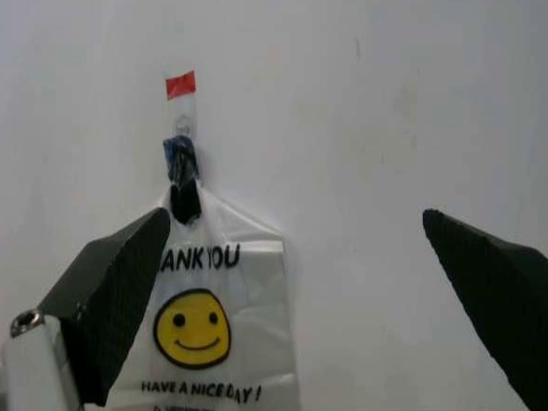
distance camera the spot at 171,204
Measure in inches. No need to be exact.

18 inches

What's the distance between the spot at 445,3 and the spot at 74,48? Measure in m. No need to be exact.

0.58 meters

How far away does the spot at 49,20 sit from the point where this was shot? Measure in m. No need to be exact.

0.53 meters

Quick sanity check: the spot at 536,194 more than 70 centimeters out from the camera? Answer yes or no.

No

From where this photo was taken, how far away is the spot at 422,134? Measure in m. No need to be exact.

0.40 meters

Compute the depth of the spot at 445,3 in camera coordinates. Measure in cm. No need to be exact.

39 centimeters

